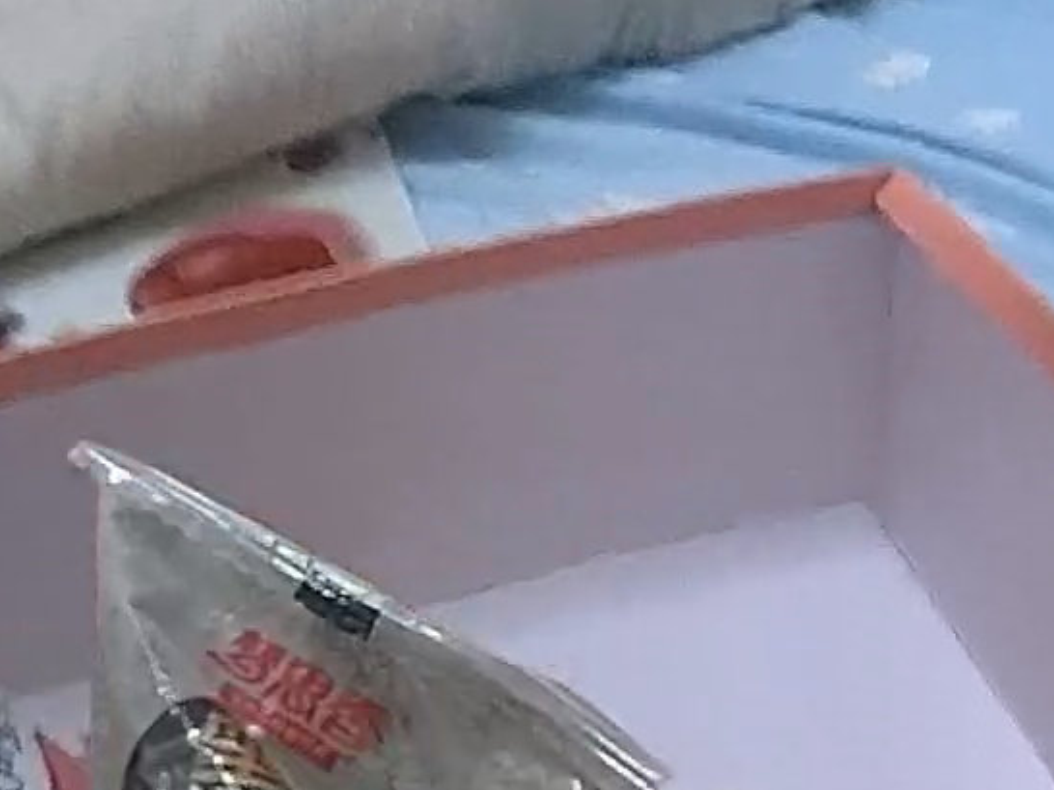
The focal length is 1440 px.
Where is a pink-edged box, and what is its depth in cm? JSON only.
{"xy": [784, 474], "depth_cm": 41.7}
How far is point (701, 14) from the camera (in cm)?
63.8
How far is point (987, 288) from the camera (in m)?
0.322
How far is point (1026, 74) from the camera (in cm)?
60.8
